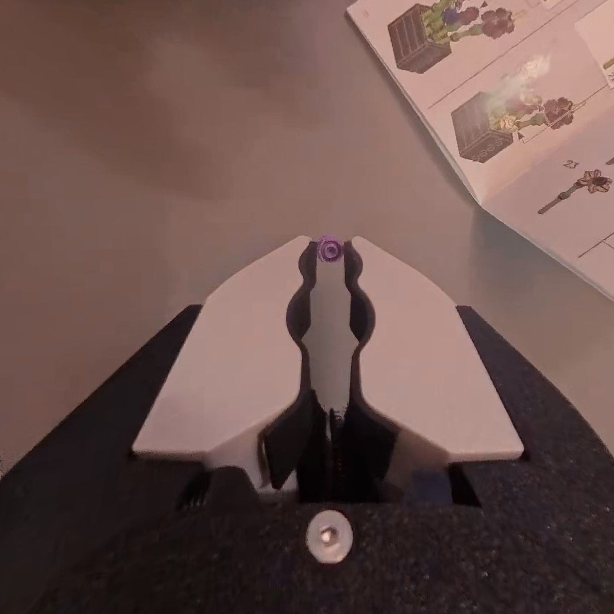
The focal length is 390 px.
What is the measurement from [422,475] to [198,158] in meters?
0.154

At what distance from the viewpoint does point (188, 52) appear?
160 millimetres

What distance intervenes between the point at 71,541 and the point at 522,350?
176 millimetres

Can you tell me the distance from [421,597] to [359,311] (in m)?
0.064

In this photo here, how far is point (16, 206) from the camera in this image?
0.579 feet

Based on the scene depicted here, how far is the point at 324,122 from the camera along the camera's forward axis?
0.532 ft

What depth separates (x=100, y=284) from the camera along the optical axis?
18.1 centimetres

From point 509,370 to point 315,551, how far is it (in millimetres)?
50

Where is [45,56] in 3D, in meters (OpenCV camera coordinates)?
(-0.109, -0.107, 0.164)

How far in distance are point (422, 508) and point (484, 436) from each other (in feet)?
0.064

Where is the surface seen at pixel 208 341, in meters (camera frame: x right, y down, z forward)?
(-0.020, 0.007, 0.088)

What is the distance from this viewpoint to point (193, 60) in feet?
0.528

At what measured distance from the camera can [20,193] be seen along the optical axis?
17.5 cm

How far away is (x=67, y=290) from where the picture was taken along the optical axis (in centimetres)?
18.2

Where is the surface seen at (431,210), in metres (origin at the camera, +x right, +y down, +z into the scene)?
(0.057, -0.044, 0.166)

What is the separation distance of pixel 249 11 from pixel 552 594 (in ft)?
0.655

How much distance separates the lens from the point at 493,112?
0.500 ft

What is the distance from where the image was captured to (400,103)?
0.159 meters
